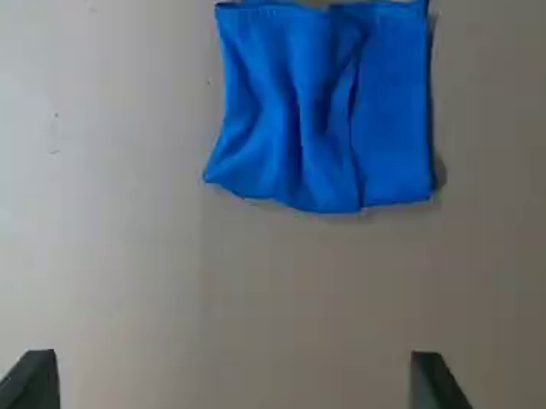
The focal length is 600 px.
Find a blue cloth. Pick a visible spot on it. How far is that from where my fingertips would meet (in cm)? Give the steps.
Where the fingertips would meet: pixel (238, 357), depth ≈ 15.6 cm
Blue cloth: pixel (325, 129), depth ≈ 41.8 cm
Ahead = object depth − fingertip depth = 41.8 − 15.6 = 26.2 cm
Right of the fingertips ≈ 4.6 cm
Down from the fingertips ≈ -6.8 cm
Total distance = √(ahead² + right² + down²) = √(26.2² + 4.6² + (-6.8)²) = 27.5 cm
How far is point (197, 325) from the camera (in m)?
0.47
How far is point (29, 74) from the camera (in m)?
0.43
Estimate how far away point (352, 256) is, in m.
0.45
